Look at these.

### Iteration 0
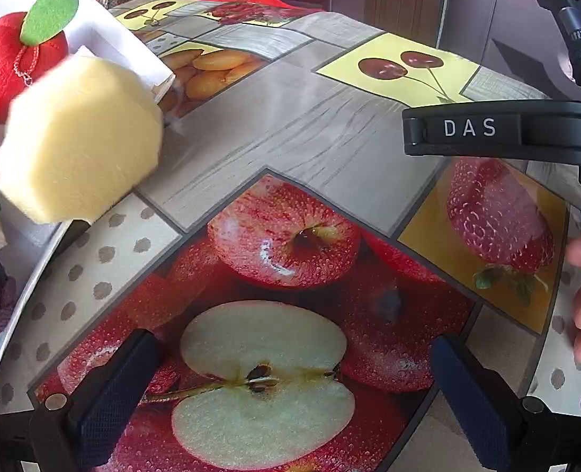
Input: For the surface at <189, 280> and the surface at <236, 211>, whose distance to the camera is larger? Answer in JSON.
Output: {"answer": "surface at <236, 211>"}
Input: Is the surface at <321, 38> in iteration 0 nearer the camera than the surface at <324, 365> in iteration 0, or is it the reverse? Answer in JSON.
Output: {"answer": "surface at <324, 365> in iteration 0"}
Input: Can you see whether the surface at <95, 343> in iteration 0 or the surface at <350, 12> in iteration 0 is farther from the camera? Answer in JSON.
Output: {"answer": "surface at <350, 12> in iteration 0"}

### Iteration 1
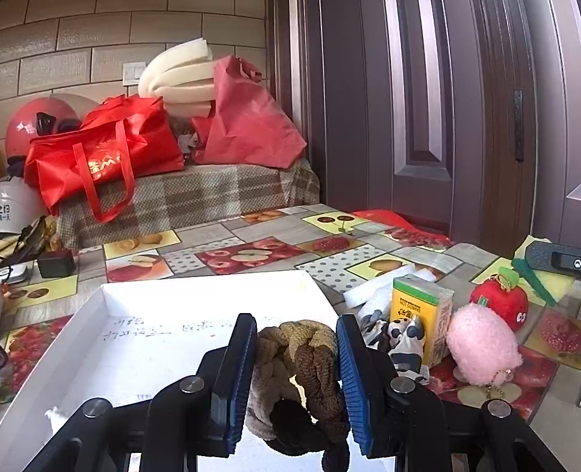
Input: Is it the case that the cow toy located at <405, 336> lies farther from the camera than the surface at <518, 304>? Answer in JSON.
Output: {"answer": false}
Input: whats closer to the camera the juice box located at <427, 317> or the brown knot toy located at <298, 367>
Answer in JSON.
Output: {"answer": "brown knot toy"}
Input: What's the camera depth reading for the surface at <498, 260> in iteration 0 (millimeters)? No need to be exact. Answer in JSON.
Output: {"answer_mm": 130}
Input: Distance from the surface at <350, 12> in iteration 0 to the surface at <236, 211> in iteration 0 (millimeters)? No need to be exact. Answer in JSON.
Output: {"answer_mm": 582}
